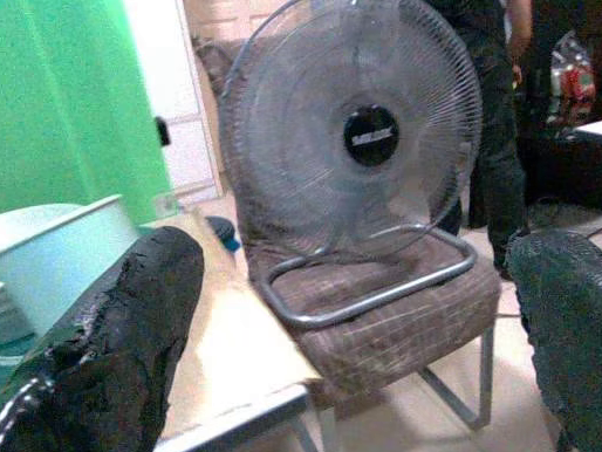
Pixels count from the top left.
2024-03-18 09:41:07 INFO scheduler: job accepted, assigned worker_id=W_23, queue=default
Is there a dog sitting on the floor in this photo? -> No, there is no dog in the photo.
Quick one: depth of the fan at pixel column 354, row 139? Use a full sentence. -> In camera coordinates, the fan at pixel column 354, row 139 has a depth of 69.8 centimeters.
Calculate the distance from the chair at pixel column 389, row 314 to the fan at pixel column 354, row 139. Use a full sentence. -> Going straight from the chair at pixel column 389, row 314 to the fan at pixel column 354, row 139 covers 28.9 centimeters.
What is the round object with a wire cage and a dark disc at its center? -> It is an electric fan.
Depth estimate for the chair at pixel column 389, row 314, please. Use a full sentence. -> The camera sees the chair at pixel column 389, row 314 at a depth of 77.5 centimeters.
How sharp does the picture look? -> Somewhat blurry and grainy.
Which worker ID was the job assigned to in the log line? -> The job was assigned to worker ID W_23.
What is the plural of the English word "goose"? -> The plural of "goose" is "geese".
